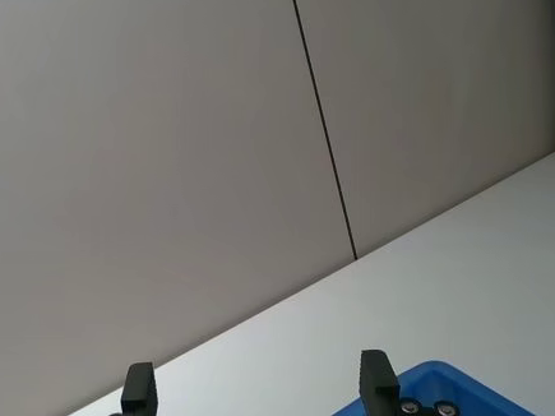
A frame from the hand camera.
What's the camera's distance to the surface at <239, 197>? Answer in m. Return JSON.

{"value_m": 0.575}

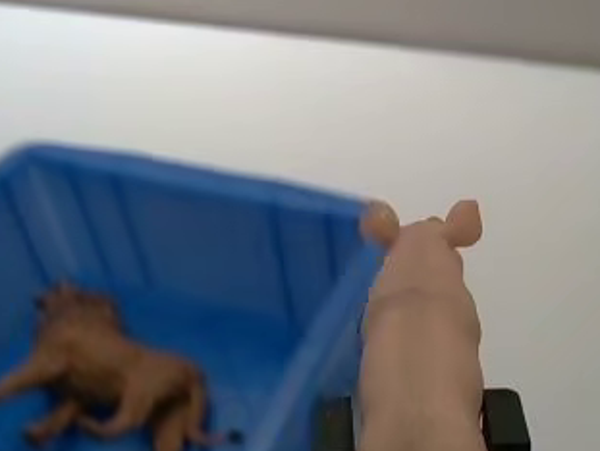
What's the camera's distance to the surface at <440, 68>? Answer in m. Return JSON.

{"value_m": 0.523}

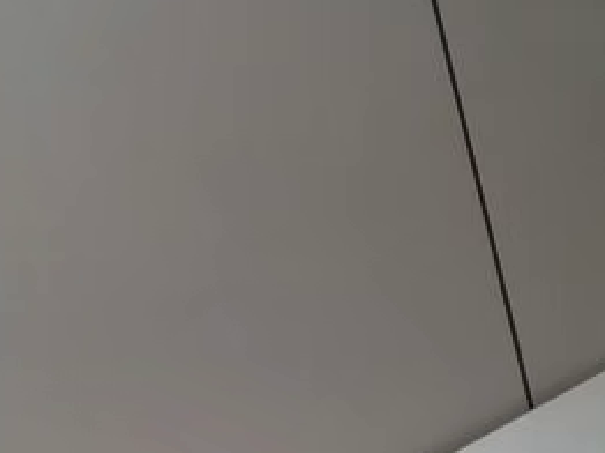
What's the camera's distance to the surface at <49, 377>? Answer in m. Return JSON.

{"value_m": 0.502}

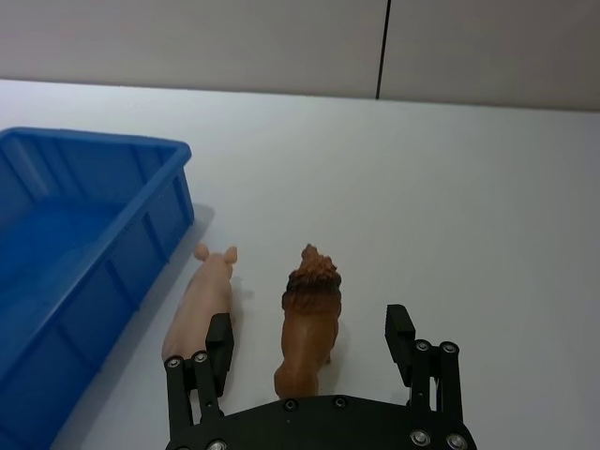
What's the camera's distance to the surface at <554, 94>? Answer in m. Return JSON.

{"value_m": 0.483}

